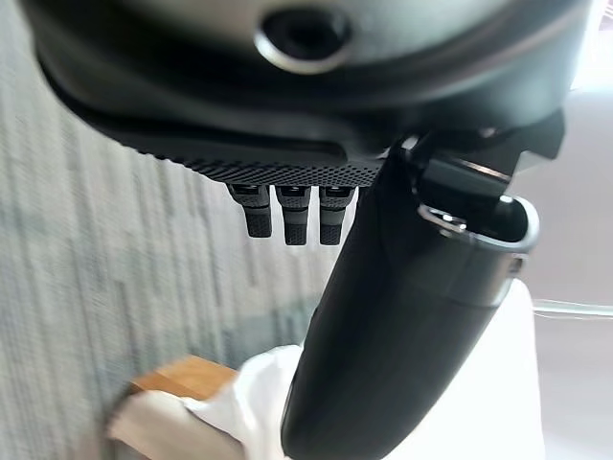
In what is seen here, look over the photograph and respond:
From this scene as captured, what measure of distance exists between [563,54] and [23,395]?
799 millimetres

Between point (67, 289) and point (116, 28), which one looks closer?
point (116, 28)

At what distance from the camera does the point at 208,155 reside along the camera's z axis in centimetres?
7.4

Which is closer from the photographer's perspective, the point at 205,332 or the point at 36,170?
the point at 36,170

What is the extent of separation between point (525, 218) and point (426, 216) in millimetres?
23

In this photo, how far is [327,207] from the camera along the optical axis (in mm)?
151

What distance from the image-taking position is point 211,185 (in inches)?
32.77

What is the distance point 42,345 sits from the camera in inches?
21.10

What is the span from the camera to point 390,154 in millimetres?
67

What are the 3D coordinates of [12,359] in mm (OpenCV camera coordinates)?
(-542, 209, 502)

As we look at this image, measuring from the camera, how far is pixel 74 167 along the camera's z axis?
1.908 feet

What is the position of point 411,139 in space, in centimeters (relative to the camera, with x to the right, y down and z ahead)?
(2.0, -2.2, 6.4)

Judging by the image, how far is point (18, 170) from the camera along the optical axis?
0.517 metres

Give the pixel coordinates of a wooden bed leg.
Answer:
(178, 379)

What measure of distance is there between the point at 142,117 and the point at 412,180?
60mm

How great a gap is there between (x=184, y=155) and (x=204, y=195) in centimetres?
80.4

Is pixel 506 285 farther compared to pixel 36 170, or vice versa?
pixel 36 170

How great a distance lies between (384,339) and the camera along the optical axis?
65mm
